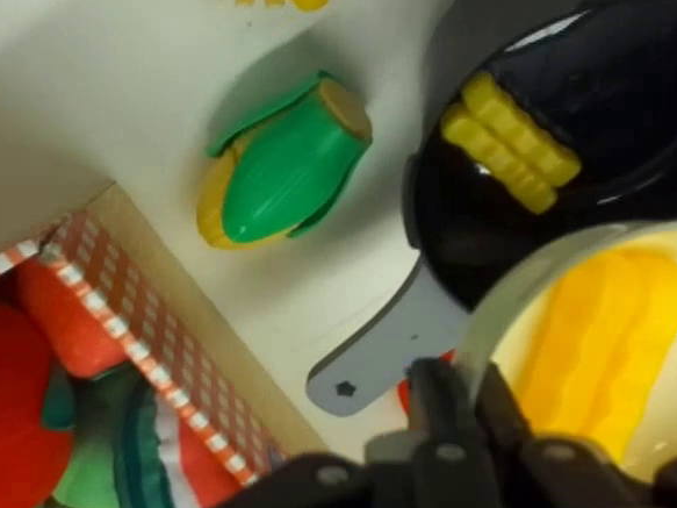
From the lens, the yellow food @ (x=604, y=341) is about 184 millimetres away.
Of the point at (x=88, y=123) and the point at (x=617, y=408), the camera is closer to the point at (x=617, y=408).
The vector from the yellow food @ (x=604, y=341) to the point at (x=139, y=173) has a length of 212 millimetres.
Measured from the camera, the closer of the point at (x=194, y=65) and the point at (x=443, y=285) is the point at (x=443, y=285).
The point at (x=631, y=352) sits 185 millimetres from the camera.
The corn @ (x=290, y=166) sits 292 millimetres from the camera.
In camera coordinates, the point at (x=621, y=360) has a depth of 185 millimetres.
